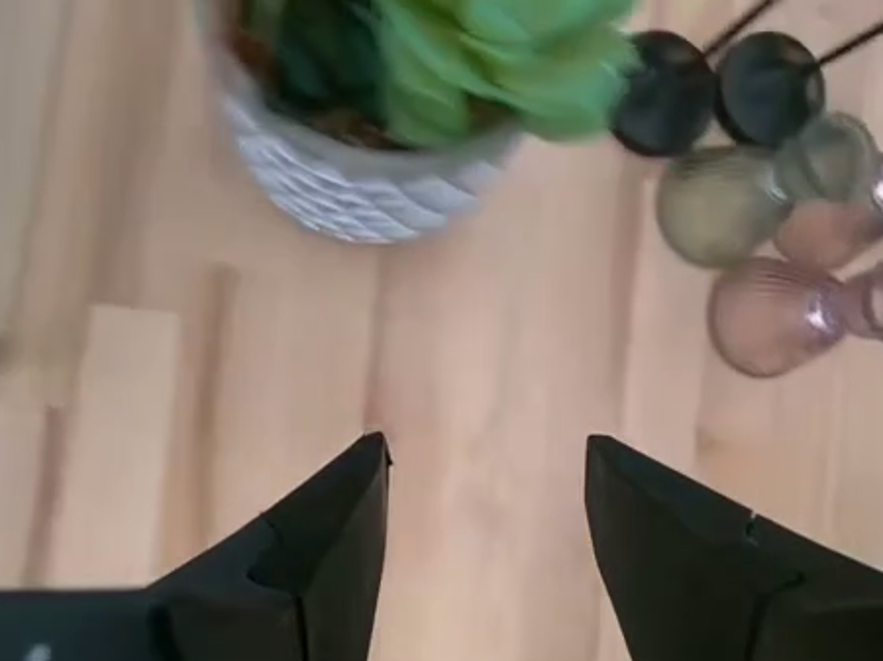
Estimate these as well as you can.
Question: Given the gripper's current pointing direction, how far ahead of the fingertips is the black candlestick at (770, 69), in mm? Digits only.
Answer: 293

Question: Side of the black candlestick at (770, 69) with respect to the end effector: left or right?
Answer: right

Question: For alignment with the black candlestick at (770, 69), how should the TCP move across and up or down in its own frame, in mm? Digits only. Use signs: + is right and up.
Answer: (178, 88)

